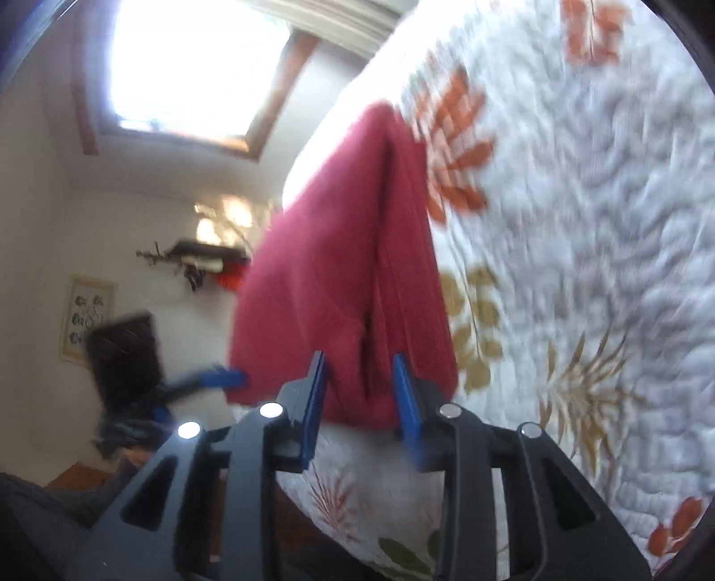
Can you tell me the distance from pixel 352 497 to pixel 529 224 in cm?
28.3

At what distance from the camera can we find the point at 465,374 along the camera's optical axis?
19.9 cm

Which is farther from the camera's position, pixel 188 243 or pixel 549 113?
pixel 188 243

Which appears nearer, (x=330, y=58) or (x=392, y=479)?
(x=392, y=479)

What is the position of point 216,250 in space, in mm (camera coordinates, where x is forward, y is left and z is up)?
(2253, 1312, 389)

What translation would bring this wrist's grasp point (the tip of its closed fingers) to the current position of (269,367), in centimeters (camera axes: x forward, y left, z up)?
(8.9, 7.7, -2.6)

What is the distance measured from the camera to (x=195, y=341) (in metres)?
2.343

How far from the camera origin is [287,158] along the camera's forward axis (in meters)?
2.180

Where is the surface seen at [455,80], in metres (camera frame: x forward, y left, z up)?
(0.189, -0.091, 0.201)

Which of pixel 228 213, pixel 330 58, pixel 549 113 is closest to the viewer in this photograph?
pixel 549 113

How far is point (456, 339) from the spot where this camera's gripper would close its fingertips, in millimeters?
107

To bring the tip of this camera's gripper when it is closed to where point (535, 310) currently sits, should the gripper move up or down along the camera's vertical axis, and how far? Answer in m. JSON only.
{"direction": "up", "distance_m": 0.024}

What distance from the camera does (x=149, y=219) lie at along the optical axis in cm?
226.8

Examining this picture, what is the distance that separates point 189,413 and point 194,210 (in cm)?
216.3

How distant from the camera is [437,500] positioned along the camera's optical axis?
0.563 feet

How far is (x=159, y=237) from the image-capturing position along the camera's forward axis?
2.311m

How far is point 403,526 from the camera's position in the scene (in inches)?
7.10

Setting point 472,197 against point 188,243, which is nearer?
point 472,197

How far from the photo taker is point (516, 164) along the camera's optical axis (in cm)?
16.3

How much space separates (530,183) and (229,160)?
2.663 metres

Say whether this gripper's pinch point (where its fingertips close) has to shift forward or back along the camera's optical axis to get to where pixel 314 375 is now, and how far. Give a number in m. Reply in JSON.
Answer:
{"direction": "back", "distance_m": 0.023}

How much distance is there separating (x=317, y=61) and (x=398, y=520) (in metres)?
2.071

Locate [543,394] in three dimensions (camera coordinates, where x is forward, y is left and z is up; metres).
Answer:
(0.159, -0.136, -0.075)

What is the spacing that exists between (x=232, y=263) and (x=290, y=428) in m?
2.647

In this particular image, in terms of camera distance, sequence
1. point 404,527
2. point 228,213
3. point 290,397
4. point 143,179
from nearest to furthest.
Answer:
point 290,397
point 404,527
point 143,179
point 228,213

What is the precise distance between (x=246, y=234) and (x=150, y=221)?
1177 mm

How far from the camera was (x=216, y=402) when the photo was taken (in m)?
2.281
